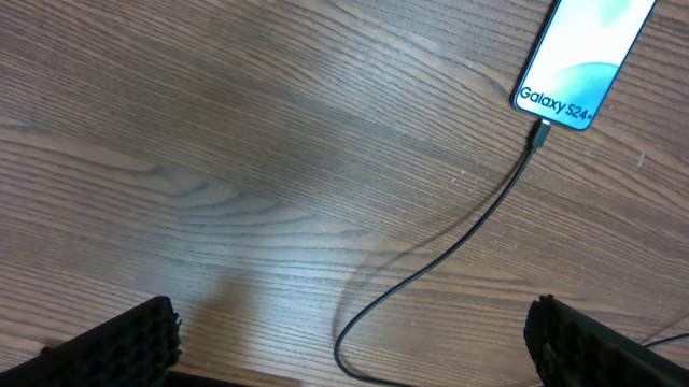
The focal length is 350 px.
### For a student exercise: find the displacement, in the gripper frame, from the fingertips to the phone near 594,27.
a) left: 7.5 inches / down: 2.8 inches / forward: 8.8 inches
b) left: 7.5 inches / up: 2.8 inches / forward: 8.8 inches
c) right: 7.5 inches / down: 2.8 inches / forward: 8.8 inches
d) right: 7.5 inches / up: 2.8 inches / forward: 8.8 inches
d)

